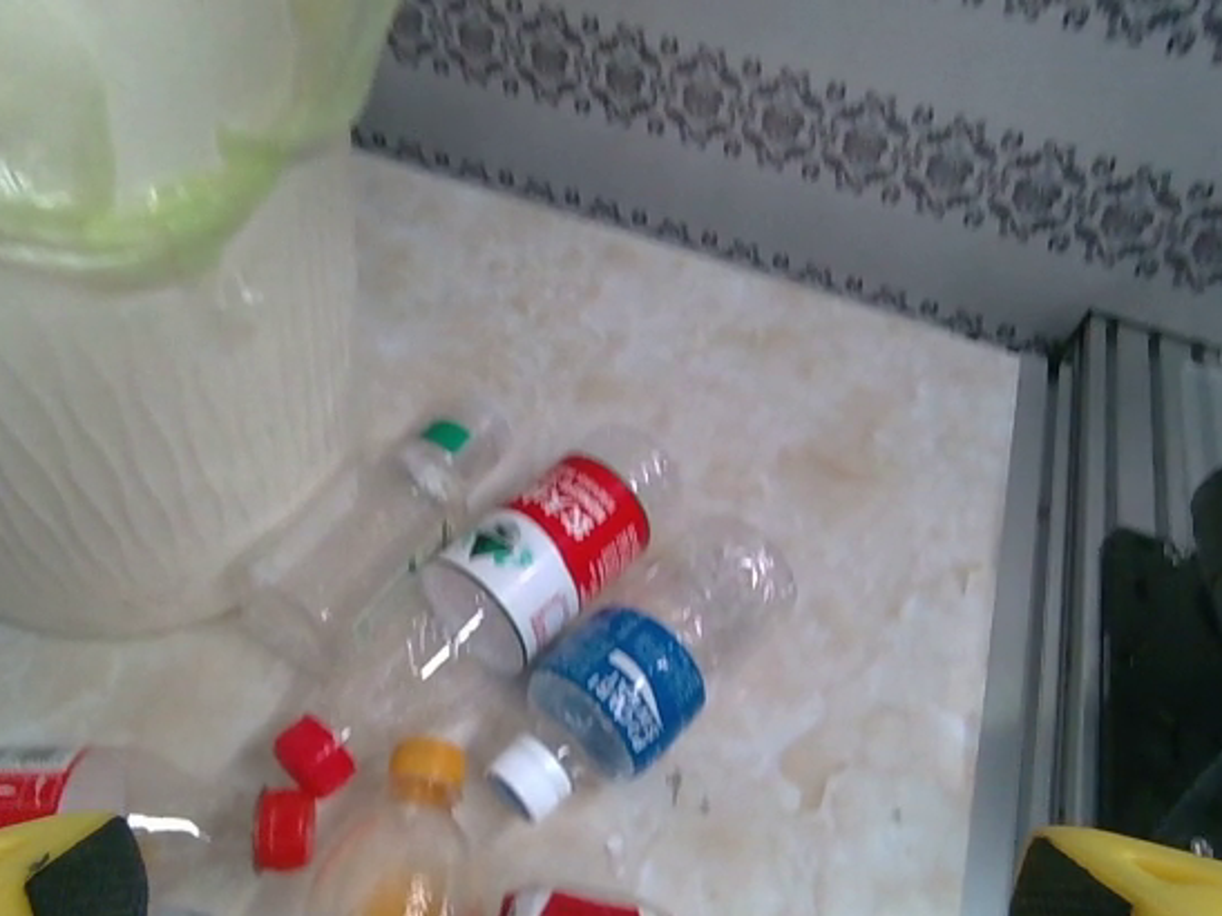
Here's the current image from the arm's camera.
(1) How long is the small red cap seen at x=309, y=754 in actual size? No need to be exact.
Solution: Maybe 3 centimeters.
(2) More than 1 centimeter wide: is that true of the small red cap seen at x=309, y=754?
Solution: yes
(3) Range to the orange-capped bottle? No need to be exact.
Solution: 30 centimeters from the camera.
